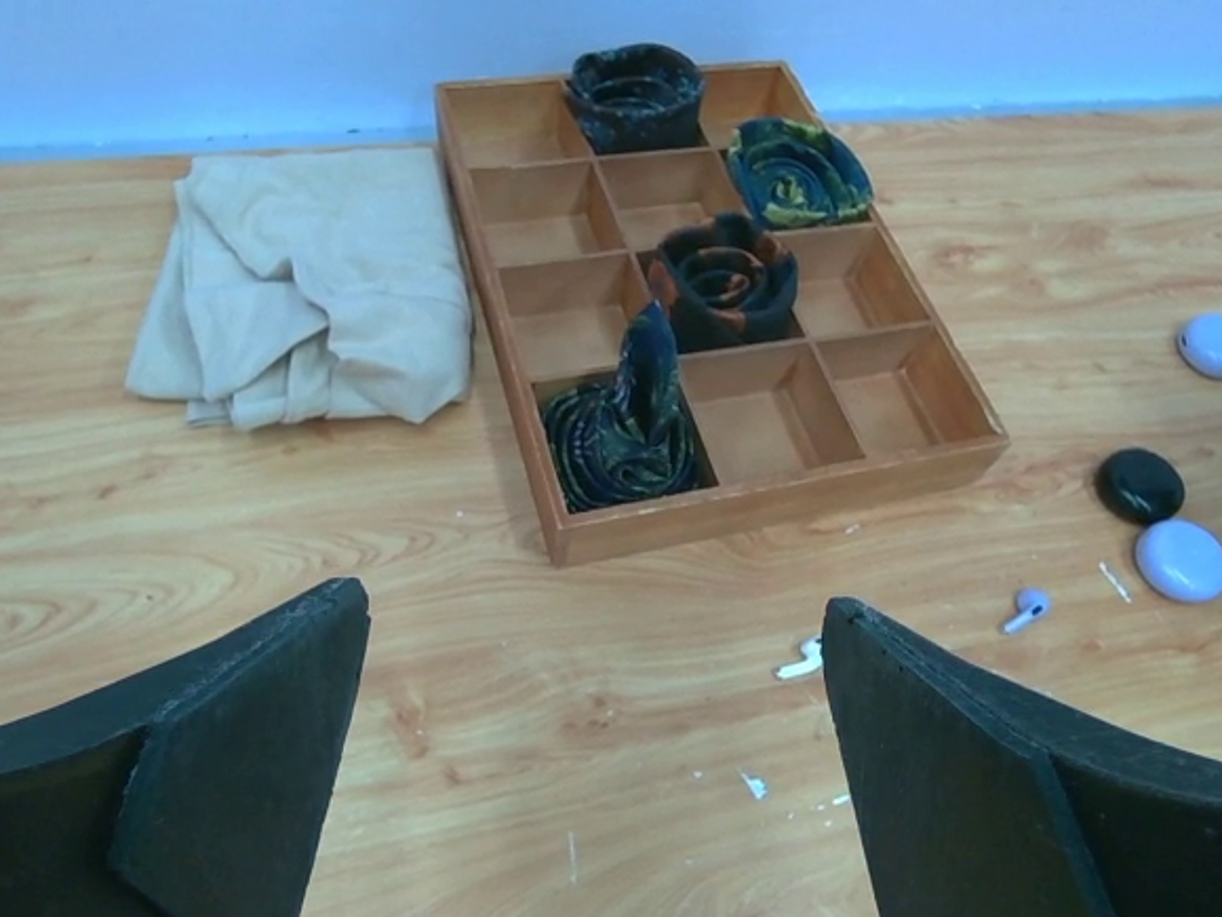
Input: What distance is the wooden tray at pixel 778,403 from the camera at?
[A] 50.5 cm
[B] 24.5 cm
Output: A
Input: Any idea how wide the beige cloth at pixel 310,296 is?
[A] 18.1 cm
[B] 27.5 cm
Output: A
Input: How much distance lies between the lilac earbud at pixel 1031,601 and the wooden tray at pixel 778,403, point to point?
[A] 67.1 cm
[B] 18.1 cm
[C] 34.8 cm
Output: B
